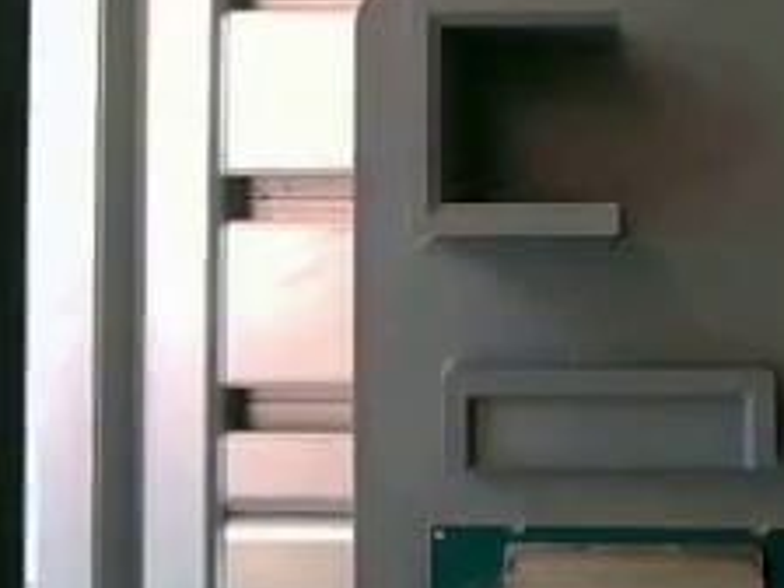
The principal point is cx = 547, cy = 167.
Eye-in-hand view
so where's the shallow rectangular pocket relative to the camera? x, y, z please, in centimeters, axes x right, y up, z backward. (1.0, -4.5, -24.4)
